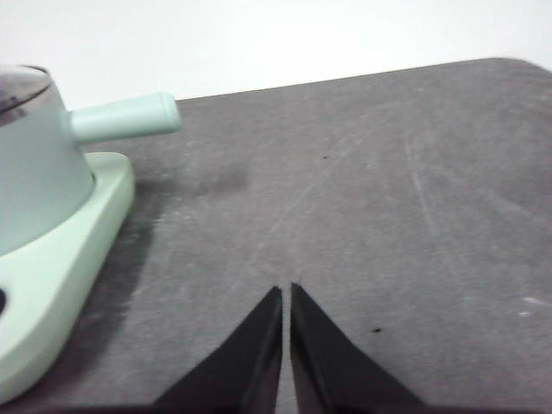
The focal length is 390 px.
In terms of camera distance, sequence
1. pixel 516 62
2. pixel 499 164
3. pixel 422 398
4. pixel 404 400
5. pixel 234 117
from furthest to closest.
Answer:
pixel 516 62 > pixel 234 117 > pixel 499 164 > pixel 422 398 > pixel 404 400

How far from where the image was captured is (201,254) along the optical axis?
0.336 meters

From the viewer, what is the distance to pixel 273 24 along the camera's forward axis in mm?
646

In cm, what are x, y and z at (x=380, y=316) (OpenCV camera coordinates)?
(6.8, 7.2, 25.9)

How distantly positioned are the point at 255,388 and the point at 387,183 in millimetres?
340

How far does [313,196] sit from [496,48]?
0.522 meters

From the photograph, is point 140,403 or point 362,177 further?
point 362,177

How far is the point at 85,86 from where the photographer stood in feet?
2.224

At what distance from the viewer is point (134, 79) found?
678 millimetres

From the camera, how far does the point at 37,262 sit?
262mm

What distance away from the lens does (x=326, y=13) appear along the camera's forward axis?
641 mm

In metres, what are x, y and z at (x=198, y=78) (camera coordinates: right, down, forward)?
(-0.134, -0.222, 0.684)

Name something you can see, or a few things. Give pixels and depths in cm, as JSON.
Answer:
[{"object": "steamer", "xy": [37, 157], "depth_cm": 27.4}]

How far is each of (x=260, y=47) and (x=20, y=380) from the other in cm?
58.7

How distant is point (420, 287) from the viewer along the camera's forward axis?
0.275 meters

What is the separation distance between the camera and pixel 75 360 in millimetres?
261

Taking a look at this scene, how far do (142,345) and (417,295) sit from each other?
188mm

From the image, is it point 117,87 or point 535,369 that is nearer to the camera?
point 535,369
